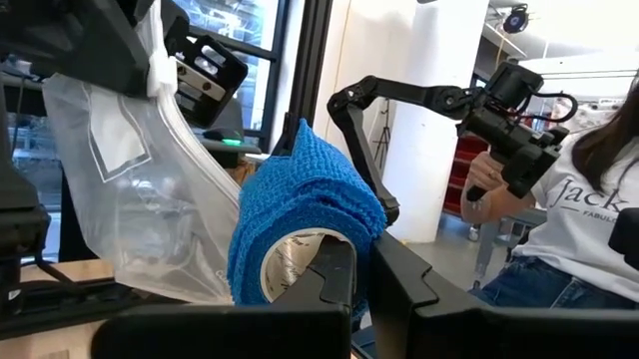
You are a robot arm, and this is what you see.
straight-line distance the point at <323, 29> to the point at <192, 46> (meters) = 0.320
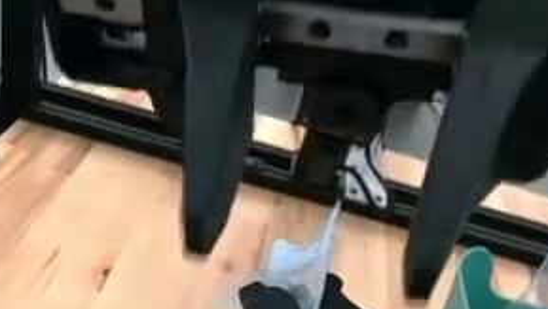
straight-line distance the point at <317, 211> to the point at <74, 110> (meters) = 0.319
